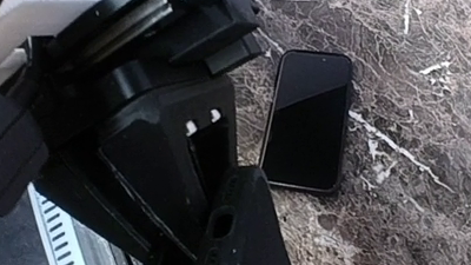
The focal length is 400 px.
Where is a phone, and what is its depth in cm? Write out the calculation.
Location: (305, 137)
Opposite edges: (269, 116), (345, 126)
Apparent size = √((345 - 269)² + (126 - 116)²) = 77 px
Actual size ≈ 7.3 cm
Distance from the camera = focal length × actual size / apparent size = 400 × 7.3 / 77 = 37.9 cm
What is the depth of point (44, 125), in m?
0.107
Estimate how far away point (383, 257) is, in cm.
31.3
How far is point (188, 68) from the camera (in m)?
0.126
